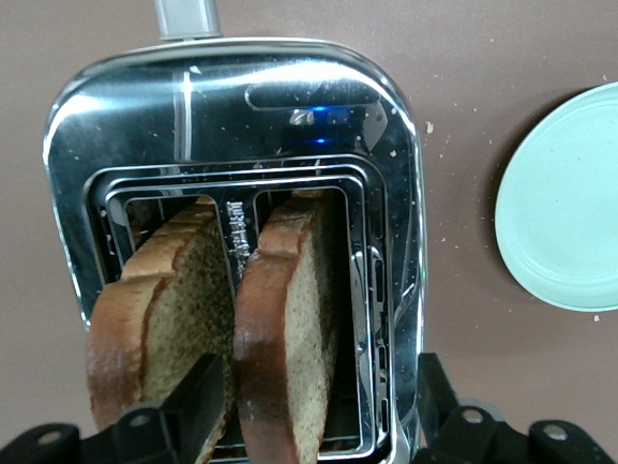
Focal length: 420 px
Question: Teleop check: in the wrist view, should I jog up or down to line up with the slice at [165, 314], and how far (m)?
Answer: 0.025 up

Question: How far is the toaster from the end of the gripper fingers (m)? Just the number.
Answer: 0.100

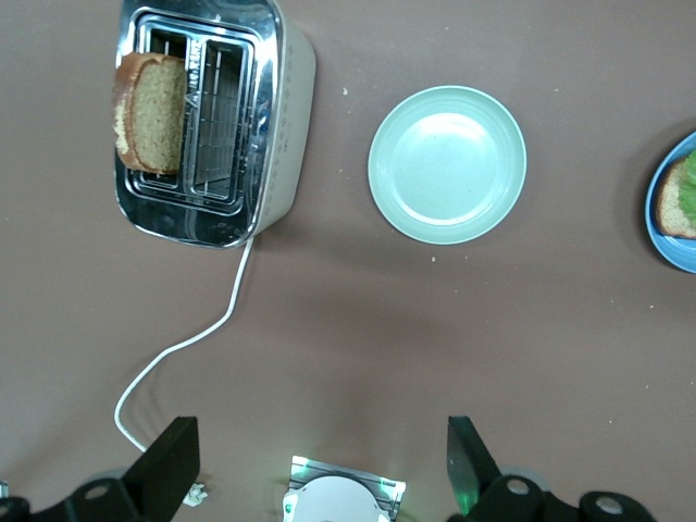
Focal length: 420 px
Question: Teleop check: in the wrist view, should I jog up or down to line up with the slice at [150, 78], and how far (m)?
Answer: 0.205 up

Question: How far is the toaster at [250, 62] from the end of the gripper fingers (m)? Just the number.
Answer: 0.329

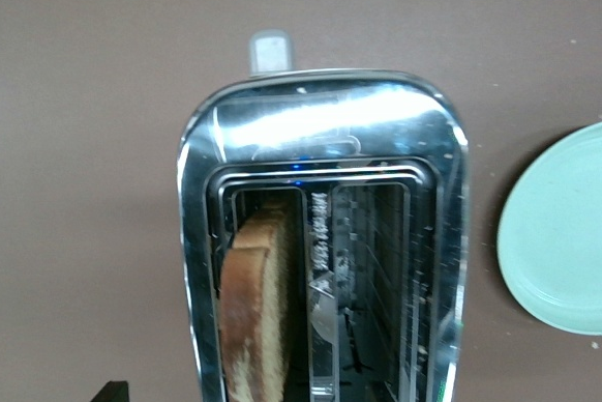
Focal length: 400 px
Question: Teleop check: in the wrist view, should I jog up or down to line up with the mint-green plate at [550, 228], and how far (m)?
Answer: 0.052 up

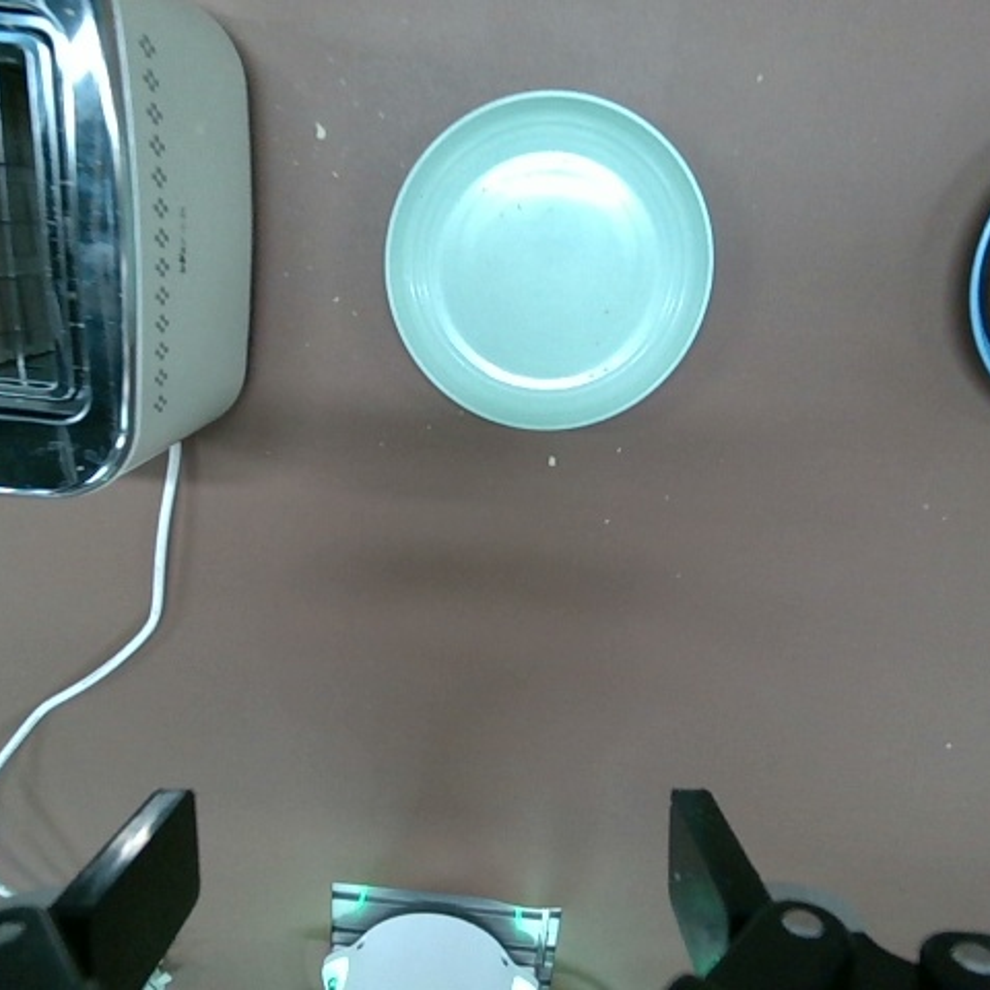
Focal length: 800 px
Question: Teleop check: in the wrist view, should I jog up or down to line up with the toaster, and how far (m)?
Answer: 0.202 up

